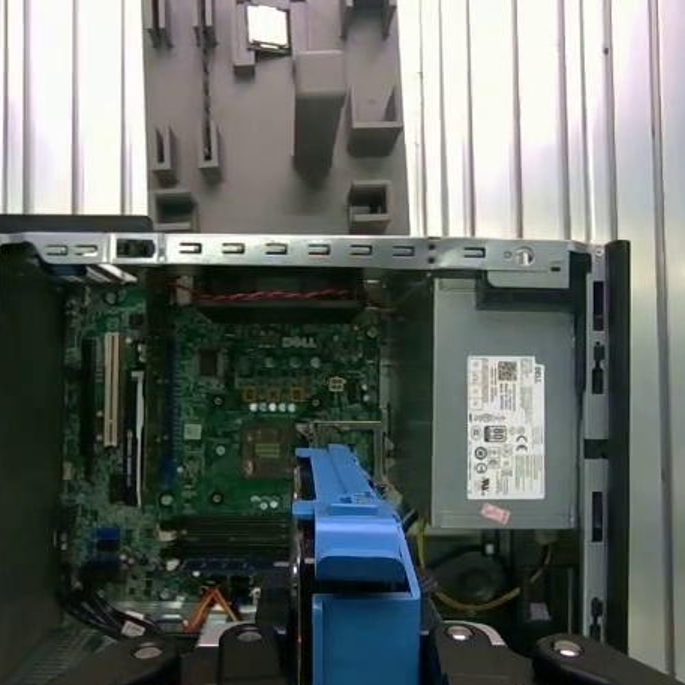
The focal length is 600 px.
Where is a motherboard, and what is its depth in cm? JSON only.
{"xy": [191, 405], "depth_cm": 45.8}
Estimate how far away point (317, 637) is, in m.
0.117
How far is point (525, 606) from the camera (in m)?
0.326
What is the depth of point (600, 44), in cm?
49.6
